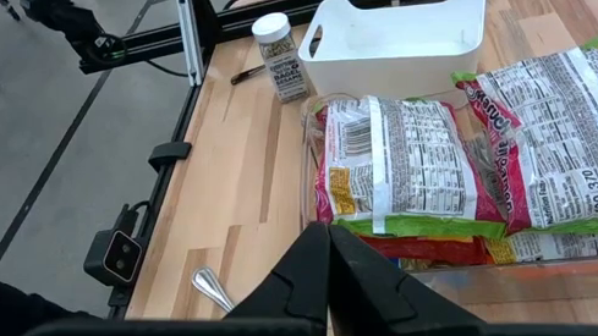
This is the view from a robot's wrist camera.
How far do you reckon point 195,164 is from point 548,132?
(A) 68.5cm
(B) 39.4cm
(B) 39.4cm
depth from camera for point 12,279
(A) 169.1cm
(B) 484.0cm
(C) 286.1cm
(A) 169.1cm
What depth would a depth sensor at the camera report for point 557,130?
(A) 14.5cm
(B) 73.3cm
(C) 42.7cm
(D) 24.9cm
(D) 24.9cm
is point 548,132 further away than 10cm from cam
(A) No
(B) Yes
(B) Yes
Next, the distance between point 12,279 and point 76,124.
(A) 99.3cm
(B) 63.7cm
(A) 99.3cm
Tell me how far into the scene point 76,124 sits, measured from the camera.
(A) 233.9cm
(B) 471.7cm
(A) 233.9cm
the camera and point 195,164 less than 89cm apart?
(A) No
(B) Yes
(B) Yes
